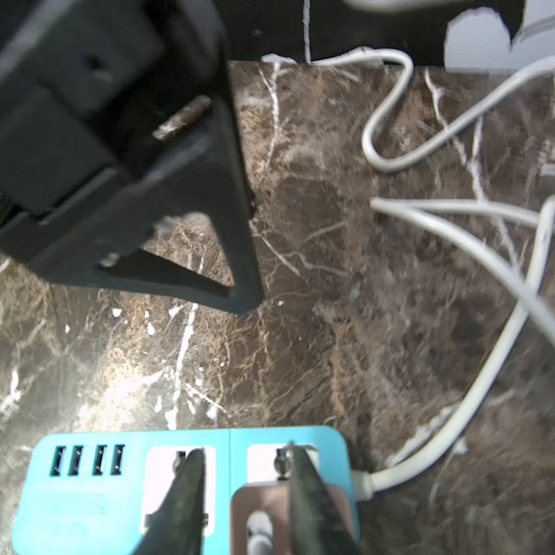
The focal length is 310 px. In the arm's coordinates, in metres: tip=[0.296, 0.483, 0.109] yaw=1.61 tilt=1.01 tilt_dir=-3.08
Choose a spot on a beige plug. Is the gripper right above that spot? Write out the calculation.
Beige plug: at (262, 500)
Where the gripper would land: (248, 472)
Gap right in the image ~ 0.006 m
Gap up in the image ~ -0.009 m
Image right, in the arm's axes = (cos(yaw), sin(yaw)) = (cos(1.61), sin(1.61)) = (-0.039, 0.999)
Image up, in the arm's axes = (-sin(yaw), cos(yaw)) = (-0.999, -0.039)
Move = gap right * image right + gap up * image up = 0.006 * (-0.039, 0.999) + (-0.009) * (-0.999, -0.039) = (0.009, 0.006) m
Goal = tip + move = (0.296, 0.483) + (0.009, 0.006) = (0.305, 0.489) m
Length of the move = sqrt(0.009**2 + 0.006**2) = 0.011 m
Lined up (within 0.02 m)? 0.011 < 0.02, so yes
